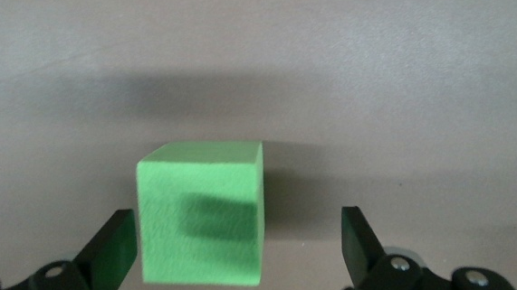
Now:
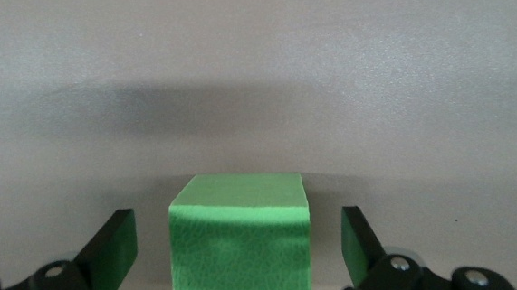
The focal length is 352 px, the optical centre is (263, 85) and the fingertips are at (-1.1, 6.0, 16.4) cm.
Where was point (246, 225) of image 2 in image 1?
[202, 179]
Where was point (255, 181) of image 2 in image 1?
[221, 147]
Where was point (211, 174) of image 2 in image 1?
[183, 141]
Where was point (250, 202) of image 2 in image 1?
[208, 160]
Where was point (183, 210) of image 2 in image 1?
[149, 166]
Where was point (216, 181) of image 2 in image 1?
[186, 146]
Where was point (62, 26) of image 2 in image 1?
[50, 7]
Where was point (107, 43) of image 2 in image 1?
[90, 23]
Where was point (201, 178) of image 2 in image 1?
[173, 144]
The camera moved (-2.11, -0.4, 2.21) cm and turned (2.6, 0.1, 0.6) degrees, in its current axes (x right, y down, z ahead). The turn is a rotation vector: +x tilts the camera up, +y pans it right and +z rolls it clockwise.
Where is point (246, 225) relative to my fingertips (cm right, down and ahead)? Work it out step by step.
Match in image 1: (202, 179)
Lens distortion: small
With the camera's turn undone = (202, 179) rotated by (-2.6, -0.1, -0.6) degrees = (202, 197)
Parallax in x = 202 - 246 = -44 px
Pixels from centre = 202 - 263 = -61 px
Depth = (focal length * move right - pixels from centre * move ahead) / parallax = (352 * (-2.11) - (-61) * 2.21) / (-44) = (-742.72 - (-134.81)) / (-44) = -607.91 / (-44) = 13.8 cm
Right of the camera = (x - centre x) * depth / focal length = (246 - 263) * 13.8 / 352 = -0.7 cm
Down from the camera = (y - centre y) * depth / focal length = (225 - 85) * 13.8 / 352 = 5.5 cm
From the fingertips = (right, down, depth) - fingertips = (-0.7, 5.5, 13.8) - (-1.1, 6.0, 16.4) = (0.4, -0.5, -2.6) cm
If I closed now, would that point be between the fingertips? maybe
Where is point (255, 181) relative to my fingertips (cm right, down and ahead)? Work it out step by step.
Match in image 1: (221, 147)
Lens distortion: small
With the camera's turn undone = (221, 147) rotated by (-2.6, -0.1, -0.6) degrees = (221, 164)
Parallax in x = 221 - 255 = -34 px
Pixels from centre = 221 - 263 = -42 px
Depth = (focal length * move right - pixels from centre * move ahead) / parallax = (352 * (-2.11) - (-42) * 2.21) / (-34) = (-742.72 - (-92.82)) / (-34) = -649.9 / (-34) = 19.1 cm
Right of the camera = (x - centre x) * depth / focal length = (255 - 263) * 19.1 / 352 = -0.4 cm
Down from the camera = (y - centre y) * depth / focal length = (181 - 85) * 19.1 / 352 = 5.2 cm
From the fingertips = (right, down, depth) - fingertips = (-0.4, 5.2, 19.1) - (-1.1, 6.0, 16.4) = (0.7, -0.8, 2.7) cm
If I closed now, would that point be between the fingertips? no
